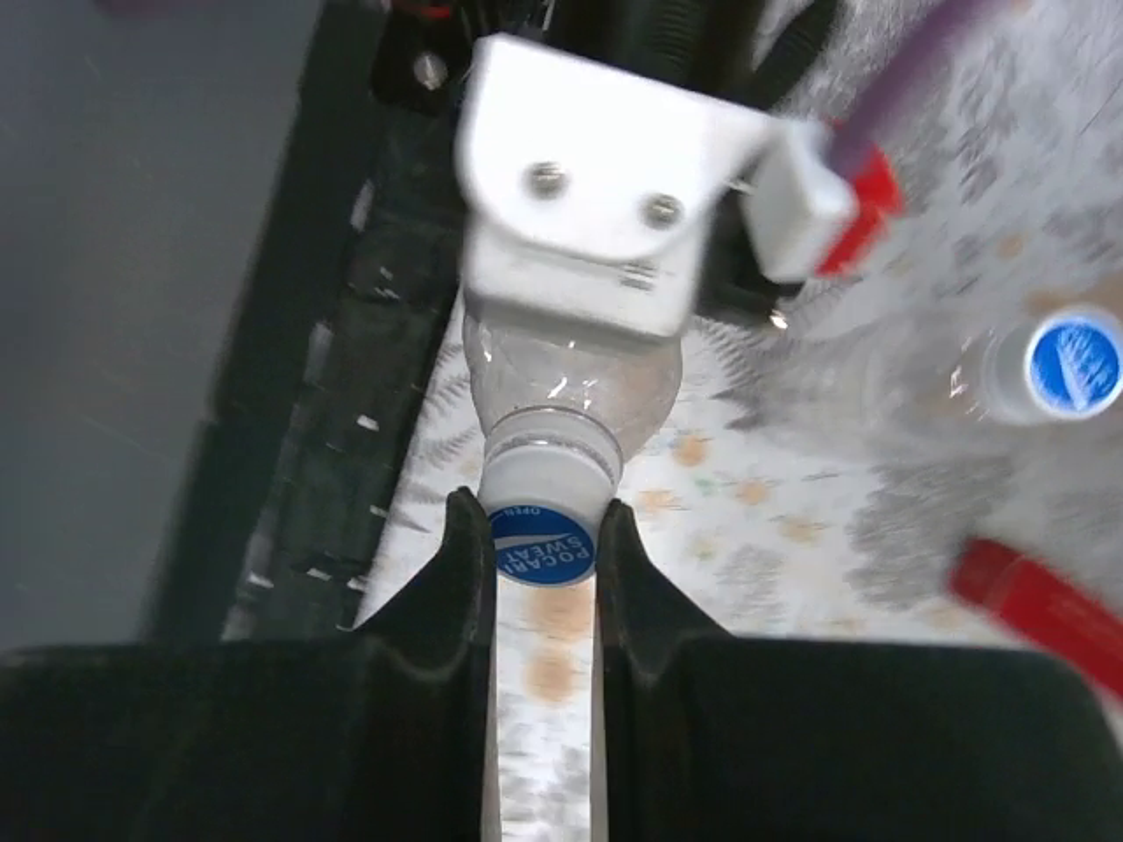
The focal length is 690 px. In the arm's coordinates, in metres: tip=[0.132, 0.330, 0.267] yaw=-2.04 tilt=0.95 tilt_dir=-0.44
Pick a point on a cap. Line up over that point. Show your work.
Cap: at (1055, 367)
Where the gripper would land: (555, 517)
Offset right in the picture: about 0.135 m
Offset up in the picture: about 0.039 m
Picture right, in the arm's axes = (cos(yaw), sin(yaw)) = (cos(-2.04), sin(-2.04)) = (-0.452, -0.892)
Picture up, in the arm's axes = (-sin(yaw), cos(yaw)) = (0.892, -0.452)
Move = offset right * picture right + offset up * picture up = 0.135 * (-0.452, -0.892) + 0.039 * (0.892, -0.452) = (-0.026, -0.138) m
New position = tip + move = (0.132, 0.330) + (-0.026, -0.138) = (0.106, 0.192) m
Distance to move = sqrt((-0.026)^2 + (-0.138)^2) = 0.140 m
Lined up to begin with (within 0.02 m)? 0.140 >= 0.02, so no
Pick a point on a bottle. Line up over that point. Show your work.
Bottle: at (874, 402)
Where the gripper would land: (555, 517)
Offset right in the picture: about 0.171 m
Offset up in the picture: about 0.054 m
Picture right, in the arm's axes = (cos(yaw), sin(yaw)) = (cos(-2.04), sin(-2.04)) = (-0.452, -0.892)
Picture up, in the arm's axes = (-sin(yaw), cos(yaw)) = (0.892, -0.452)
Move = offset right * picture right + offset up * picture up = 0.171 * (-0.452, -0.892) + 0.054 * (0.892, -0.452) = (-0.029, -0.177) m
New position = tip + move = (0.132, 0.330) + (-0.029, -0.177) = (0.103, 0.153) m
Distance to move = sqrt((-0.029)^2 + (-0.177)^2) = 0.179 m
Lined up to begin with (within 0.02 m)? 0.179 >= 0.02, so no
